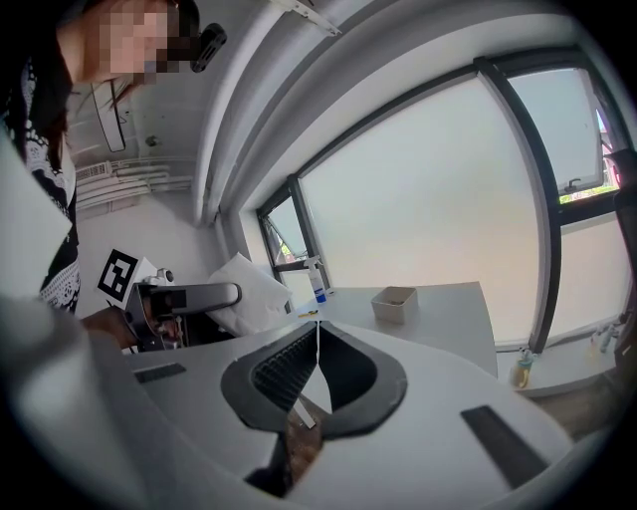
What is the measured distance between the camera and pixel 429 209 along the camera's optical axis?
2.473ft

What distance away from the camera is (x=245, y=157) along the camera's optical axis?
1152 millimetres

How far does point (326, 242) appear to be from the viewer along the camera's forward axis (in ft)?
4.55

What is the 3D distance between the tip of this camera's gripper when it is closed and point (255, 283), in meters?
0.12

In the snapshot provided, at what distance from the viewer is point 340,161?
3.517 feet

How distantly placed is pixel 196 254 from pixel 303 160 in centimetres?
231.7

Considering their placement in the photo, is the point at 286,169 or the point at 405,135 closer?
the point at 405,135

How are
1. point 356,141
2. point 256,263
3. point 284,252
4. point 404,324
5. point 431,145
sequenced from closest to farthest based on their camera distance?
1. point 404,324
2. point 431,145
3. point 356,141
4. point 256,263
5. point 284,252

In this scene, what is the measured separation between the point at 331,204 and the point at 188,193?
2682 millimetres

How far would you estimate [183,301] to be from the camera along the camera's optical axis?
0.13 m

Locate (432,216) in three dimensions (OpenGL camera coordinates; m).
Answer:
(0.660, 0.205, -0.753)

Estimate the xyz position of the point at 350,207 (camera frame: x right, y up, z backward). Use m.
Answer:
(0.238, 0.340, -1.125)

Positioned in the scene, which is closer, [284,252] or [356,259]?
[356,259]

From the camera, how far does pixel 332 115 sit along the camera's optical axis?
2.283 feet

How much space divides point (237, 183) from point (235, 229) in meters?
0.77

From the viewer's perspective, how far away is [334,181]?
45.67 inches

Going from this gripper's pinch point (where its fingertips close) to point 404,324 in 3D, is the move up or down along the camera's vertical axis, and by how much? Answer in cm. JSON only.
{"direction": "down", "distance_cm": 16.8}

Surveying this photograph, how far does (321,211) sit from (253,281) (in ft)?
3.99

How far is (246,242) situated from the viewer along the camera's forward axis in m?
1.85

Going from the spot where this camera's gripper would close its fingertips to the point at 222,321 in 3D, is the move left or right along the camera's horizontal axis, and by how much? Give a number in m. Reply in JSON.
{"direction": "left", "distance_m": 0.111}

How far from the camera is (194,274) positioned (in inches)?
80.78

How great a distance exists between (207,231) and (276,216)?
4.803 ft

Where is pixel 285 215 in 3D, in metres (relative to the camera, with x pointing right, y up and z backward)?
(-0.430, 0.444, -1.801)

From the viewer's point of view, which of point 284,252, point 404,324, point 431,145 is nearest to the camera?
point 404,324

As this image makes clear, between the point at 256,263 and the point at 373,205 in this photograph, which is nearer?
the point at 373,205

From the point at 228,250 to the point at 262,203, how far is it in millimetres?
1008

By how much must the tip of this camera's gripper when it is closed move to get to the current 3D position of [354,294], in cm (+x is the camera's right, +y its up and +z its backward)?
(18.5, -16.6, -63.8)
